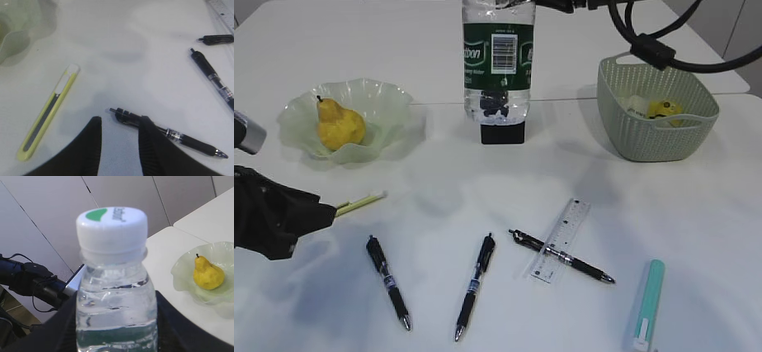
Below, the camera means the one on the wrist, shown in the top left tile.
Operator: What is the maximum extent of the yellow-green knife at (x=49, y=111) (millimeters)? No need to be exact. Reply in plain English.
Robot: Based on the photo, the length of the yellow-green knife at (x=49, y=111) is estimated at 134 mm.
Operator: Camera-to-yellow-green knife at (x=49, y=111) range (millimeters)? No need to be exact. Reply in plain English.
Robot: The estimated depth of the yellow-green knife at (x=49, y=111) from the camera is 223 mm.
